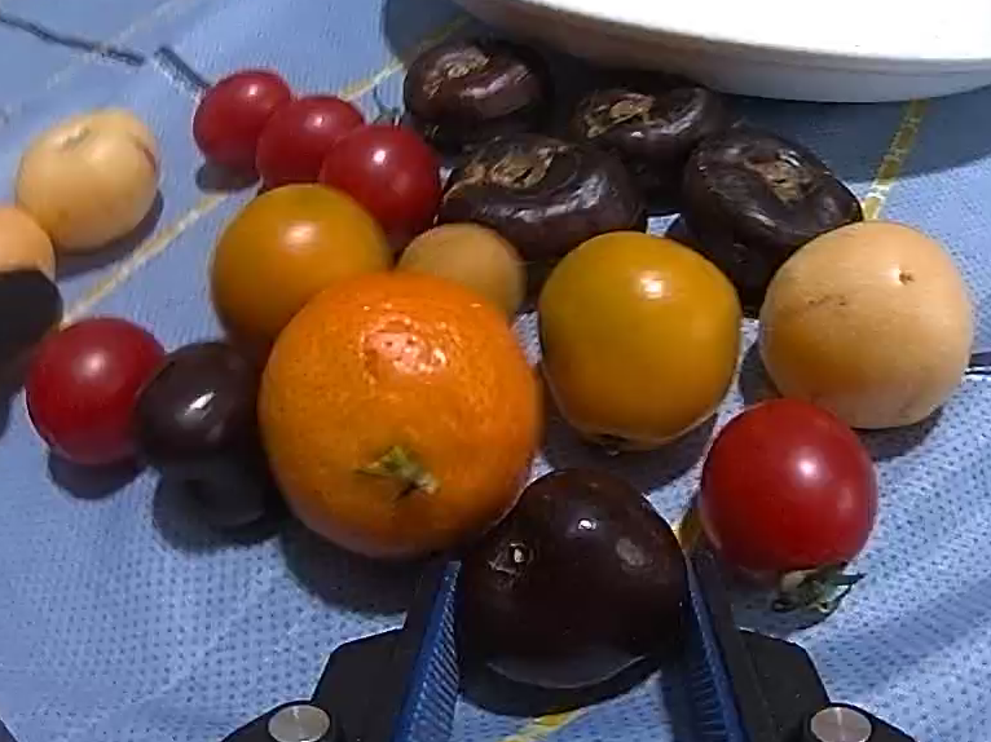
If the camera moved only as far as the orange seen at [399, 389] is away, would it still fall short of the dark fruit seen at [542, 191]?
yes
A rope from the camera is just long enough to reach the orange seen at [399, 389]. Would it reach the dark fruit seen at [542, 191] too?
no
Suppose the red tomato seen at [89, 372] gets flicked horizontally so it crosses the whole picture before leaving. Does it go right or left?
right
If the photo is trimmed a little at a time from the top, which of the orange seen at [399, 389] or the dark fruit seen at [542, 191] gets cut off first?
the dark fruit
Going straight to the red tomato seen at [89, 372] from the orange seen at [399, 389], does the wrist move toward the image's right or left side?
left
